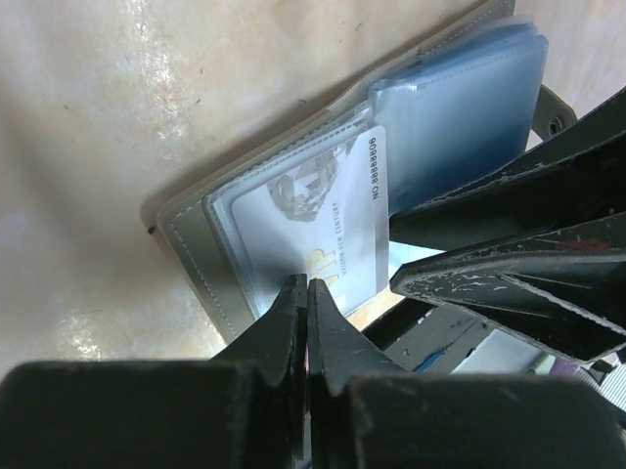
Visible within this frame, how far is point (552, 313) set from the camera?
0.159 metres

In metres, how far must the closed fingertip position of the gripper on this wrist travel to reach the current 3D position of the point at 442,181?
0.071

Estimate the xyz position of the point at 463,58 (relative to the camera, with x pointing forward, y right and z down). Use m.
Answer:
(0.141, 0.050, -0.059)

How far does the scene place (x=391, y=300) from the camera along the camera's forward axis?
0.232 m

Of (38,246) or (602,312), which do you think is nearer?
(38,246)

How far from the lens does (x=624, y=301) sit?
5.68 inches

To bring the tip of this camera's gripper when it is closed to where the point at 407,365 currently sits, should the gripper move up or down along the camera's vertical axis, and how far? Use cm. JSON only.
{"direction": "down", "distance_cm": 7.3}

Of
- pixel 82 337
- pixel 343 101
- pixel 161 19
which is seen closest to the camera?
pixel 161 19

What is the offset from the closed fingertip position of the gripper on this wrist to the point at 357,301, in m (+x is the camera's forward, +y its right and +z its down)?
(0.028, 0.021, 0.009)

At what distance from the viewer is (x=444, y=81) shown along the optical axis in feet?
0.459

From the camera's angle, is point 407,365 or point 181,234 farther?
point 407,365

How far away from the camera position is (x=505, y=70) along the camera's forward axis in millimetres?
150

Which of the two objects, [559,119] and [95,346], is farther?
[559,119]

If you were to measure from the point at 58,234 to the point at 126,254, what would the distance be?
0.72 inches

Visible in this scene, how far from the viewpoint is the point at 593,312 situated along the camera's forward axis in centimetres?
14.1

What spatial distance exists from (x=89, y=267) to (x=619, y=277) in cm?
16.1

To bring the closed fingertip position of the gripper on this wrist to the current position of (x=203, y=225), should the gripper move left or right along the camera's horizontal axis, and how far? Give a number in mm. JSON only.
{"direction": "left", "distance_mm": 28}

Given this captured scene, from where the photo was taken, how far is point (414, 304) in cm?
27.0

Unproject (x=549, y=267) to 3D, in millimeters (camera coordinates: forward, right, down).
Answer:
(136, 76, 11)

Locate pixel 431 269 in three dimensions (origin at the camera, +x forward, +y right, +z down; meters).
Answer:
(0.143, 0.040, 0.012)

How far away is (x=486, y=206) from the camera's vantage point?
15.7 centimetres

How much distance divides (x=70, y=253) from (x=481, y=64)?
0.452 feet

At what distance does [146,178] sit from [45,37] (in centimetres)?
3.6

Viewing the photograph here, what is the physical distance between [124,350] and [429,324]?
218 millimetres

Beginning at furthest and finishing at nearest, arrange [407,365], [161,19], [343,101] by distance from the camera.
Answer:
[407,365] > [343,101] > [161,19]

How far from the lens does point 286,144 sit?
12.4 cm

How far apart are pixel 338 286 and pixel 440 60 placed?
0.289 feet
